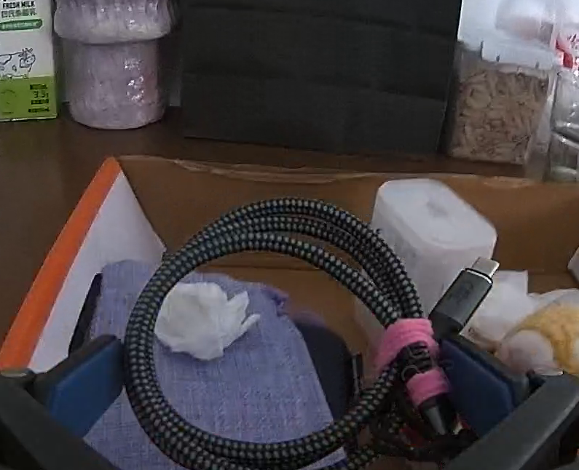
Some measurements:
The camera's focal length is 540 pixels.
The z-distance from the camera to pixel (395, 362) is 141 millimetres.
Pixel (417, 13) is at a depth of 456 millimetres.
From the lens, pixel (233, 354) is about 219 millimetres away.
The estimated depth of pixel (71, 23) from the camera is 463 millimetres.
Of pixel (97, 204) and pixel (385, 134), the shallower in depth is pixel (97, 204).
The estimated depth of pixel (319, 360) from the camera is 235 millimetres.
